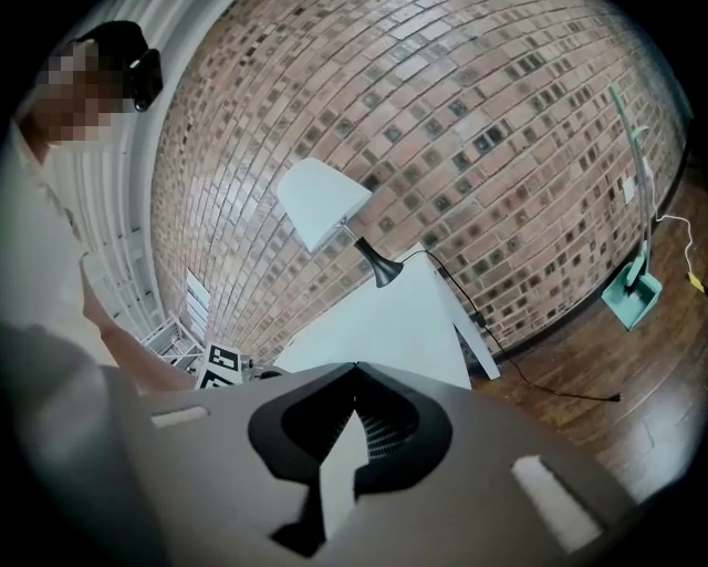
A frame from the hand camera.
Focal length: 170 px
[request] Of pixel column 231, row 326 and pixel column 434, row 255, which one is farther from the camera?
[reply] pixel column 231, row 326
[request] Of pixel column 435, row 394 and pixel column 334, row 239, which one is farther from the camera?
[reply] pixel column 334, row 239
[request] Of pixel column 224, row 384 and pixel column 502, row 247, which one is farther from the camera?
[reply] pixel column 502, row 247
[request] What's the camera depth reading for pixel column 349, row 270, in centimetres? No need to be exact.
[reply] around 61 centimetres
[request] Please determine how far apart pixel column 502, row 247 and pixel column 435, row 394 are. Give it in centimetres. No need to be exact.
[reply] around 58 centimetres
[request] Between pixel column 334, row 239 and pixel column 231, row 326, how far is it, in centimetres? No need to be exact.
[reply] around 114 centimetres
